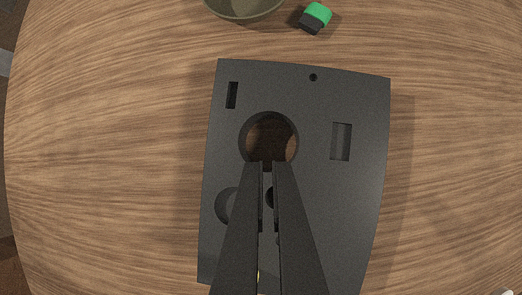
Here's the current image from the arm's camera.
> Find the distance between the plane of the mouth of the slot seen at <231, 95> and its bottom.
Around 0.01 meters
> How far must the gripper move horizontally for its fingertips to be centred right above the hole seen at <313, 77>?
Around 0.08 meters
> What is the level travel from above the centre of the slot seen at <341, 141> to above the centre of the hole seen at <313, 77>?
Around 0.06 meters
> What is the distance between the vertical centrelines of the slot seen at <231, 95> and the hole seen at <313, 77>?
Around 0.07 meters
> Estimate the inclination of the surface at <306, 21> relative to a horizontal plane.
Around 1 deg
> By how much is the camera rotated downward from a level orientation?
Around 85 deg
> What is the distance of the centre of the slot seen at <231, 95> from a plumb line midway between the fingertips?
Around 0.07 meters
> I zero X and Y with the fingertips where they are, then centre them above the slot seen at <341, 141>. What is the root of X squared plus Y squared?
Around 0.06 meters
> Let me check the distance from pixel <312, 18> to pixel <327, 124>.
Around 0.12 meters
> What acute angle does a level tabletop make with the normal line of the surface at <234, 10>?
Around 90 deg
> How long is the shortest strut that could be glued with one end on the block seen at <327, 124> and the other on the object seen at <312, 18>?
Around 0.05 meters
